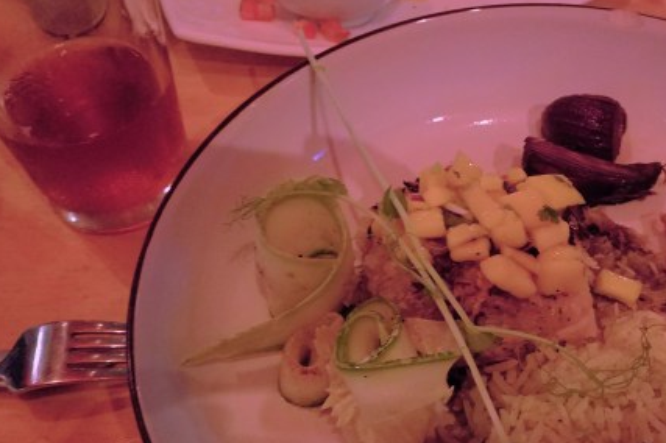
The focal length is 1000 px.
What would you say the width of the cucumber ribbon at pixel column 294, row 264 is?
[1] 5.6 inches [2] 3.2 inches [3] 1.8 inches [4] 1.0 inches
3

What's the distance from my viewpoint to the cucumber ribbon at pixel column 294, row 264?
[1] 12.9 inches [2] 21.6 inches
1

